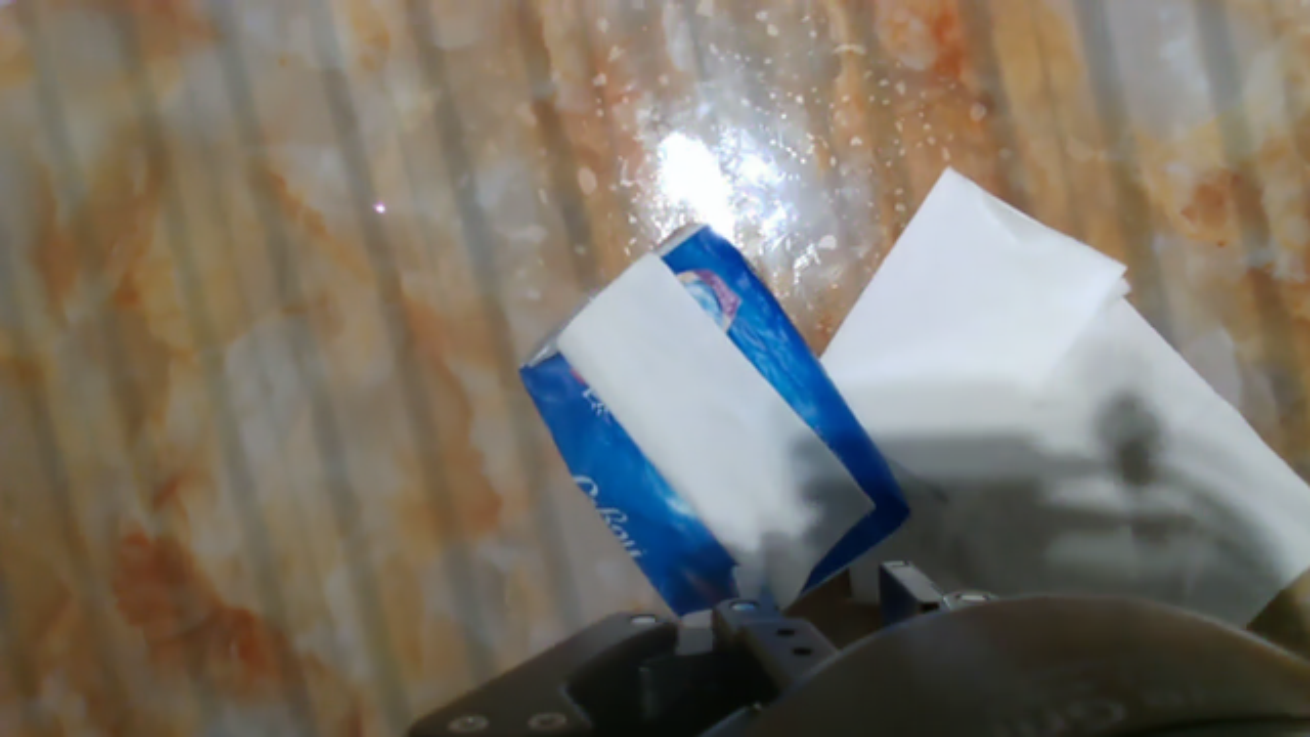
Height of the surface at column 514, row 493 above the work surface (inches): 0.0
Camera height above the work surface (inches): 15.9
